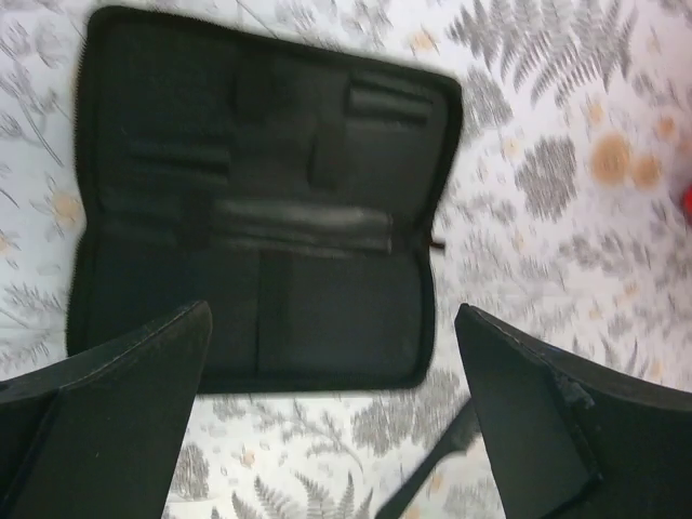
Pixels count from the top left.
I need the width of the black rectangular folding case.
Roughly 218 mm.
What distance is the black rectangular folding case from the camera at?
I'd say 257 mm.
